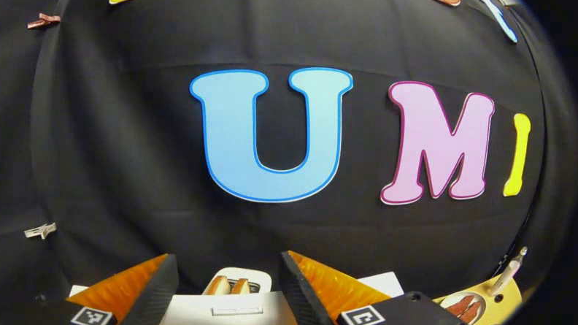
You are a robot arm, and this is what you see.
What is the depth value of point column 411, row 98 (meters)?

0.441 m

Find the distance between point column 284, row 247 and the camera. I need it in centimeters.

48.3 cm

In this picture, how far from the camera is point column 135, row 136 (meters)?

0.416 m

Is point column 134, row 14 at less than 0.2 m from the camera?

nope

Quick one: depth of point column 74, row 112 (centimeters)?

37.9 cm

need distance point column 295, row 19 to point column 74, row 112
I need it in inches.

22.9 in

